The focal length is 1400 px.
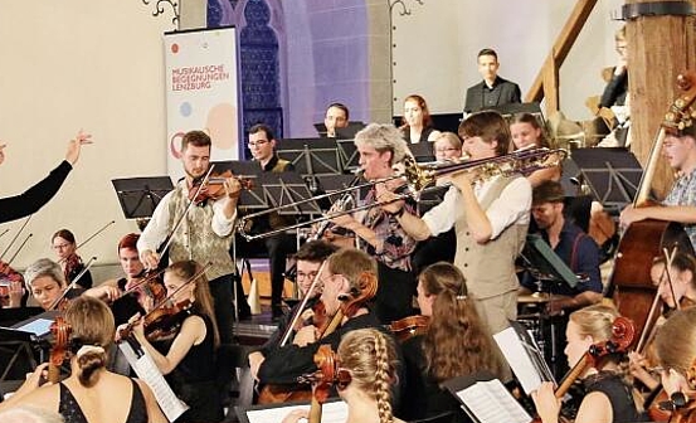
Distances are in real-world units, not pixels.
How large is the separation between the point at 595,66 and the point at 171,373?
6.25 m

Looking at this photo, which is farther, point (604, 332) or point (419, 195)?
point (419, 195)

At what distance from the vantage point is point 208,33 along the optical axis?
1040cm

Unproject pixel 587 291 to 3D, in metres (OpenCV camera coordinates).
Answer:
(1.13, 0.38, 6.55)

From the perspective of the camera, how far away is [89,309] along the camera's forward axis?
467 cm

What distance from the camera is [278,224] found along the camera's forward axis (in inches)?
332

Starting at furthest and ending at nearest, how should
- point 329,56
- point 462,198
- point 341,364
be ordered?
1. point 329,56
2. point 462,198
3. point 341,364

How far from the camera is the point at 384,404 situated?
3.64 metres

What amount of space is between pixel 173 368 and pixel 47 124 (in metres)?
5.18

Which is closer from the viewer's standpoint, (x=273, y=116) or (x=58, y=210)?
(x=58, y=210)

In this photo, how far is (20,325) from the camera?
6048 mm

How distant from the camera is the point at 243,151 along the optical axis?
11599mm

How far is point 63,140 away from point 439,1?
3.78m

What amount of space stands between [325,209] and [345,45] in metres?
4.57

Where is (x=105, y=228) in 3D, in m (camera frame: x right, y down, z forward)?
(-1.79, 0.13, 10.33)

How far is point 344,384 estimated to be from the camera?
3671mm

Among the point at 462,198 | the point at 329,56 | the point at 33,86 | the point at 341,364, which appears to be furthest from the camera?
the point at 329,56

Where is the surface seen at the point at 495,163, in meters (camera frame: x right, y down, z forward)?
(0.60, -0.20, 5.70)

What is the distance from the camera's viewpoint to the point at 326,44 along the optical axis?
40.5ft

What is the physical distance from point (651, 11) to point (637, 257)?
1415 mm

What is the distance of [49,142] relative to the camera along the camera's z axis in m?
10.4

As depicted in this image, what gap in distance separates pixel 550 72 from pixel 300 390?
6.17 metres

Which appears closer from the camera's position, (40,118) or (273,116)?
(40,118)
